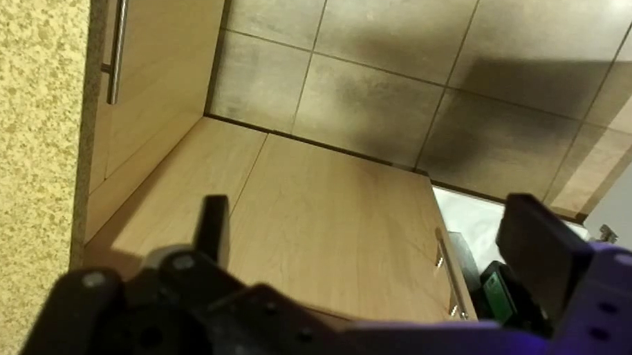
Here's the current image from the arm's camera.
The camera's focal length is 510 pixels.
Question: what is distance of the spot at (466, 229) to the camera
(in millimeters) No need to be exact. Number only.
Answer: 1331

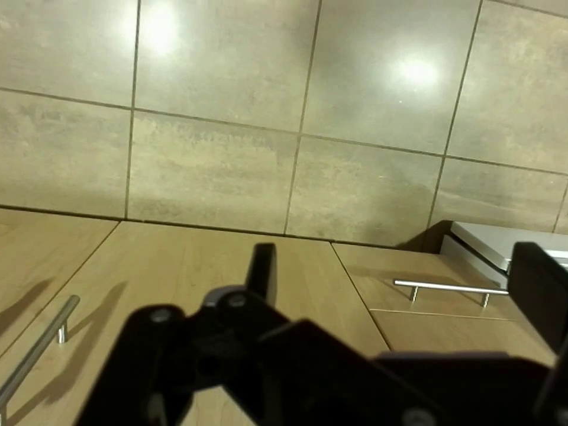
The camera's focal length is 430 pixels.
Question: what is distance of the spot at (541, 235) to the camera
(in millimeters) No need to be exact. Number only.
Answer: 1034

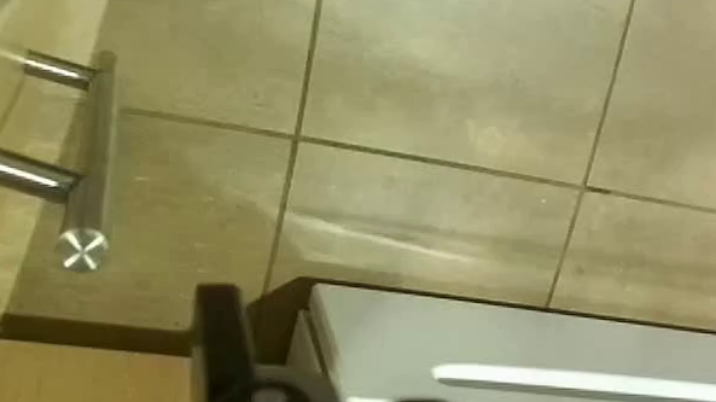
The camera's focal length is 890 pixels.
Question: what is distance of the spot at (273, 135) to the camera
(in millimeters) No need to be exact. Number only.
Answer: 885

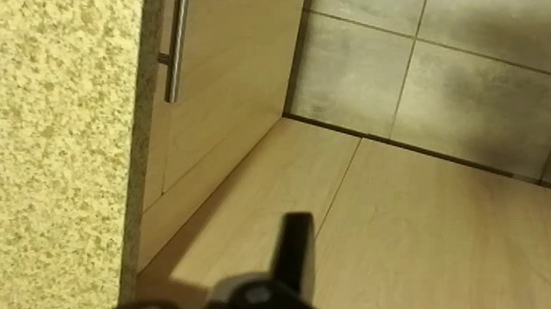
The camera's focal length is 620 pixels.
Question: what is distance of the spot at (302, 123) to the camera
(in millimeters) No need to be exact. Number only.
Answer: 1295

